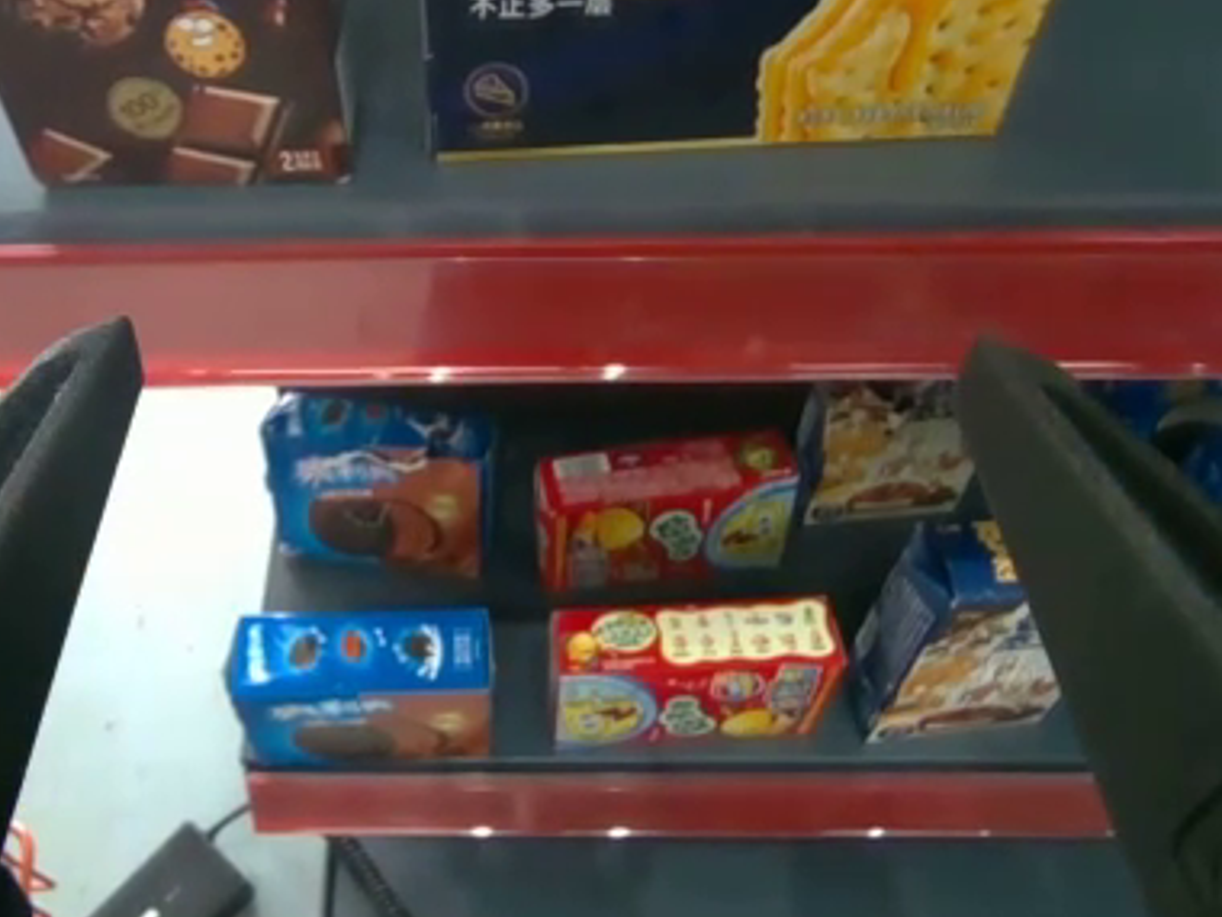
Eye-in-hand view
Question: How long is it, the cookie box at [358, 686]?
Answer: 5.1 inches

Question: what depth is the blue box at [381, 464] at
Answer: 24.0 inches

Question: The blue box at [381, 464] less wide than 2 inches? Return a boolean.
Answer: False

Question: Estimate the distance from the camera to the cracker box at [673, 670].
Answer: 20.8 inches

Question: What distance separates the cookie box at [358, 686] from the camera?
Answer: 20.7 inches

